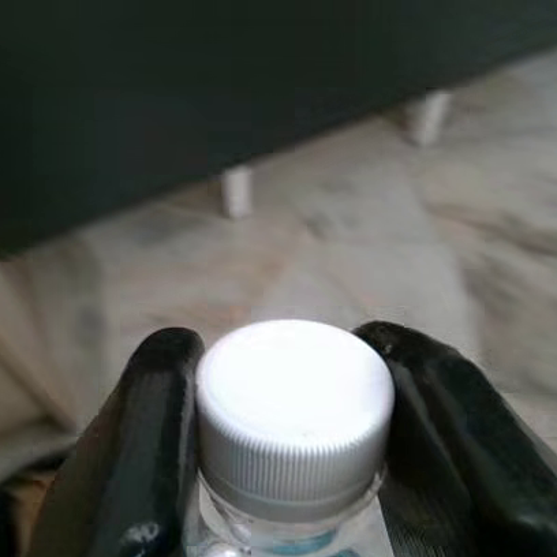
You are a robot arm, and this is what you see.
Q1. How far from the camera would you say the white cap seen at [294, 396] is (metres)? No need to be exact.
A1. approx. 0.08 metres

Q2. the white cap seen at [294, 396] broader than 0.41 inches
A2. yep

